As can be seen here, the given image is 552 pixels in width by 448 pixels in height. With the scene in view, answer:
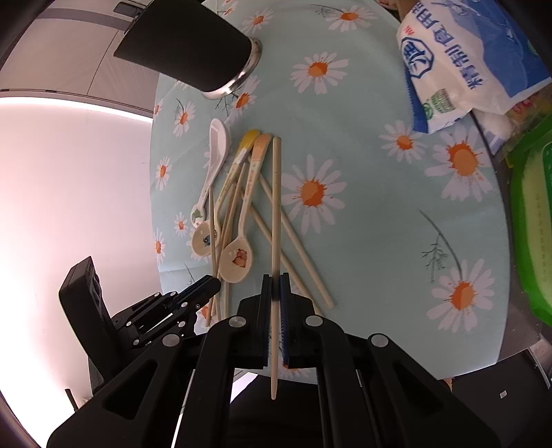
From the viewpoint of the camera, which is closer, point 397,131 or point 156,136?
point 397,131

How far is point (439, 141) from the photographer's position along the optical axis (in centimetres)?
11.7

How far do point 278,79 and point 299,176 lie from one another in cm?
12.1

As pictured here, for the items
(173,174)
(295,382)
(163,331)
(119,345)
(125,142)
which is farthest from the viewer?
(125,142)

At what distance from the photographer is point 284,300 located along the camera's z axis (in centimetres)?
9.3

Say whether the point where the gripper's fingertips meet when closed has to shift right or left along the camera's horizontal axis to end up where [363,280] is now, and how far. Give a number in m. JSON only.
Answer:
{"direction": "right", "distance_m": 0.072}

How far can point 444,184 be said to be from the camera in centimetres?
11.8

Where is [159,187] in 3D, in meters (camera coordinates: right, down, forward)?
(-0.203, -0.073, 0.333)

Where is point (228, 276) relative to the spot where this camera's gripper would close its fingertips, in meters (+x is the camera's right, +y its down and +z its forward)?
(-0.050, 0.016, 0.094)

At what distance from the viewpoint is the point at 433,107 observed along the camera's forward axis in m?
0.104

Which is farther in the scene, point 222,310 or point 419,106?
point 222,310

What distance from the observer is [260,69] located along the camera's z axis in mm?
208

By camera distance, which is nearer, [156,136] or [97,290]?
[97,290]

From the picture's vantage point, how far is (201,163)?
0.264 meters

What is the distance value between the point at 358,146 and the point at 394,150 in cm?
3.1

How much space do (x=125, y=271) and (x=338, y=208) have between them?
4.844 feet

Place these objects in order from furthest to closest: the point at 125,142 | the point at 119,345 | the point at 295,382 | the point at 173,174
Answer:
the point at 125,142 > the point at 173,174 > the point at 295,382 > the point at 119,345

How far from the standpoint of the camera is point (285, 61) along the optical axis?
0.619ft

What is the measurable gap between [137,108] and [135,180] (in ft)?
1.913

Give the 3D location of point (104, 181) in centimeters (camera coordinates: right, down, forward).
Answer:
(-116.0, -32.5, 108.2)

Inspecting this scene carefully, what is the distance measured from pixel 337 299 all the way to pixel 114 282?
1.451 meters

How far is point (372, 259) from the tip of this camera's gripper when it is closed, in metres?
0.081

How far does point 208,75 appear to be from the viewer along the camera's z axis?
0.207m

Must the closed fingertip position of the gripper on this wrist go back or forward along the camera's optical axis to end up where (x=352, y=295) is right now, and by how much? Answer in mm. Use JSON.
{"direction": "forward", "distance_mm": 33}

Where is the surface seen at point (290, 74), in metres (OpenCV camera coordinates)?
(0.019, -0.169, 0.186)

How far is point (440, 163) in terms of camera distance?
11.9 centimetres

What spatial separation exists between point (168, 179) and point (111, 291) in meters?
1.242
